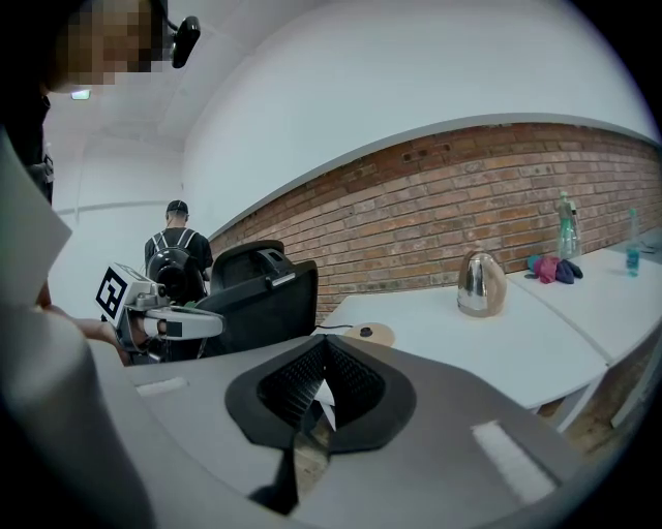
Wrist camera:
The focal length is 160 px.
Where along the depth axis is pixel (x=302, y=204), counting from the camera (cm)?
94.2 cm
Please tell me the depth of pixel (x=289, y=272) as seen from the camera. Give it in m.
0.460 m
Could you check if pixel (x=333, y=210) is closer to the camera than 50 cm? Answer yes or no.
No
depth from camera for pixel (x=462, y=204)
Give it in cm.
54.8 cm
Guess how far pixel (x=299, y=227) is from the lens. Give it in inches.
38.6 in
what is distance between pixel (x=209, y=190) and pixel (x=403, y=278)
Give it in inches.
71.2 in
